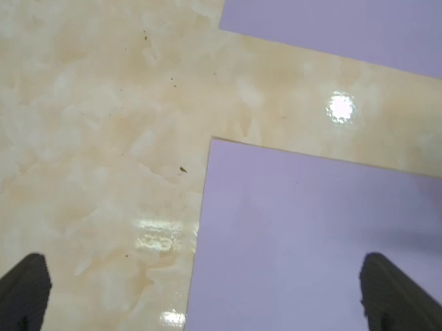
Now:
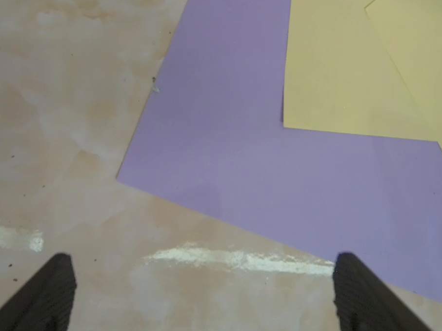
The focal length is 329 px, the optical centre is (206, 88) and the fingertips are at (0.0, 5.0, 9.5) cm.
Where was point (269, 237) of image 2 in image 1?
[327, 51]
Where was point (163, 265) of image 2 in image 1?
[254, 74]
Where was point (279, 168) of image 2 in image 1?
[328, 5]
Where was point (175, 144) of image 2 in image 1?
[252, 1]
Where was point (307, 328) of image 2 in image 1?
[368, 115]
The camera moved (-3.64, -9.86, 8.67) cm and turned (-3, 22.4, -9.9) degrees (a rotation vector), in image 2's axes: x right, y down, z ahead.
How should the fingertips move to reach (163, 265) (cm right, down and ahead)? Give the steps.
In image 1: (254, 74)
Lens distortion: small
With the camera's turn undone = (254, 74) rotated by (3, -22.4, 9.9) degrees = (127, 53)
Disparity in y = 53 - 265 = -212 px
Pixels from centre = 53 - 88 = -35 px
Depth = (focal length * move down - pixels from centre * move ahead) / disparity = (329 * (-9.86) - (-35) * 8.67) / (-212) = (-3243.94 - (-303.45)) / (-212) = -2940.49 / (-212) = 13.9 cm
Right of the camera ≈ -1.8 cm
Down from the camera ≈ 7.0 cm
Offset = (right, down, depth) - fingertips = (-1.8, 7.0, 13.9) - (0.0, 5.0, 9.5) = (-1.8, 2.0, 4.4) cm
Between the fingers? no
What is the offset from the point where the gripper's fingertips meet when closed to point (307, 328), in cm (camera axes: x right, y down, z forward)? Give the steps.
In image 1: (368, 115)
Lens distortion: small
With the camera's turn undone = (368, 115) rotated by (3, -22.4, 9.9) degrees = (223, 110)
Disparity in y = 110 - 328 = -218 px
Pixels from centre = 110 - 88 = 22 px
Depth = (focal length * move down - pixels from centre * move ahead) / disparity = (329 * (-9.86) - 22 * 8.67) / (-218) = (-3243.94 - 190.74) / (-218) = -3434.68 / (-218) = 15.8 cm
Right of the camera ≈ 4.8 cm
Down from the camera ≈ 10.9 cm
Offset = (right, down, depth) - fingertips = (4.8, 10.9, 15.8) - (0.0, 5.0, 9.5) = (4.8, 5.9, 6.3) cm
Between the fingers? no
